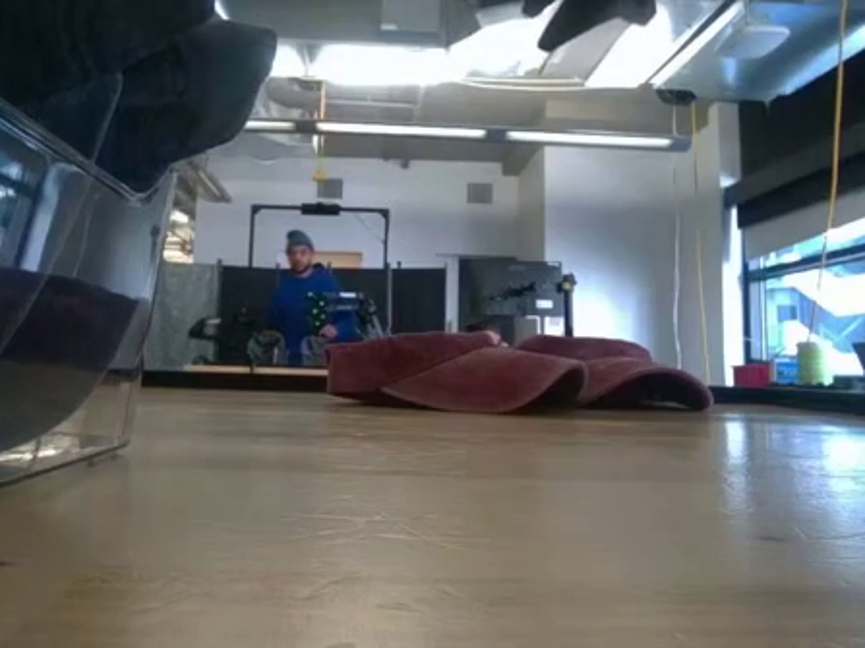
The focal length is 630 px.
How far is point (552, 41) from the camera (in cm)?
48.5
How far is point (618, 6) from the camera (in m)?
0.481
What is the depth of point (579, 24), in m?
0.480
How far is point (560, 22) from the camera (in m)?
0.487
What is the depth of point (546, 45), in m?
0.487
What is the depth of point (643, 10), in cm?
50.1
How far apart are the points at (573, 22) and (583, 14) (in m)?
0.009
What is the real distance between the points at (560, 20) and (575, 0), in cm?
1.9
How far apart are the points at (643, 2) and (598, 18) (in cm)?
4.6
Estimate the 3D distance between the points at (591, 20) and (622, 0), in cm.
2.6
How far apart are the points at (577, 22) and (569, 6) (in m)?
0.017
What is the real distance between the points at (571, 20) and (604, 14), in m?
0.025
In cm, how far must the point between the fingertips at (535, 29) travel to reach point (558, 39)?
2.5
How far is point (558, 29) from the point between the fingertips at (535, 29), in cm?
2.7
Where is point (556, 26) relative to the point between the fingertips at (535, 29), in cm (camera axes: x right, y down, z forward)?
2.1, -1.0, 1.6
